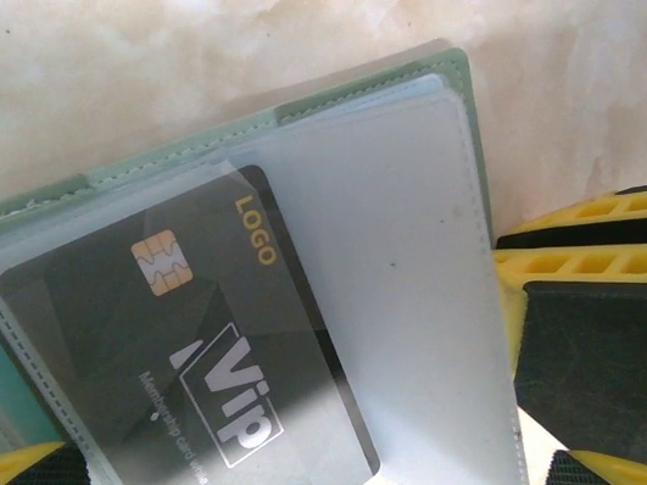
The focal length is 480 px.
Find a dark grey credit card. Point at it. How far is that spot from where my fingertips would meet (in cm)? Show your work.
Where the fingertips would meet: at (317, 471), depth ≈ 9.4 cm
Dark grey credit card: at (173, 323), depth ≈ 10.2 cm
Ahead = object depth − fingertip depth = 10.2 − 9.4 = 0.8 cm
Right of the fingertips ≈ -3.0 cm
Down from the fingertips ≈ -2.9 cm
Total distance = √(ahead² + right² + down²) = √(0.8² + (-3.0)² + (-2.9)²) = 4.2 cm
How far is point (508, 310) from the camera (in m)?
0.12
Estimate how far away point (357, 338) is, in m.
0.11
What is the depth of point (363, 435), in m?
0.13
